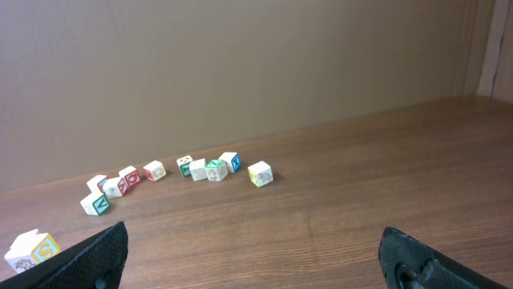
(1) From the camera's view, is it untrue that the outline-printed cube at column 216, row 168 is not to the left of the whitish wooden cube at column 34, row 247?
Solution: no
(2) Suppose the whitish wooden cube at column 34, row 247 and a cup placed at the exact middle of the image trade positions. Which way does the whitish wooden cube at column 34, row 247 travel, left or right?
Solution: right
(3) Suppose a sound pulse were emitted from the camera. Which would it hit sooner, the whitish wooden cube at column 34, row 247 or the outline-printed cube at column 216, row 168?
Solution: the whitish wooden cube
